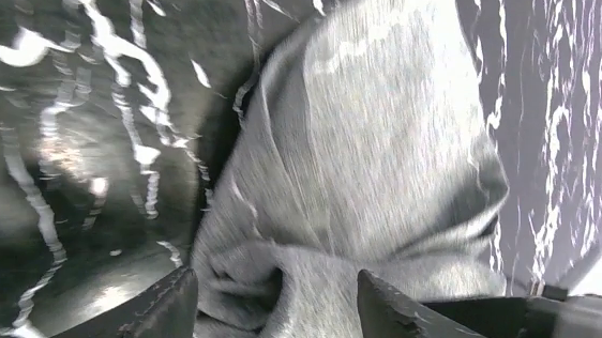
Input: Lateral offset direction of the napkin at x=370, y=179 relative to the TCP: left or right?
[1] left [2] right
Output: [2] right
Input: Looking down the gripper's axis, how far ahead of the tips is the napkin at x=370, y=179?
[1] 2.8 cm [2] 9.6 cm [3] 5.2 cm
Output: [2] 9.6 cm
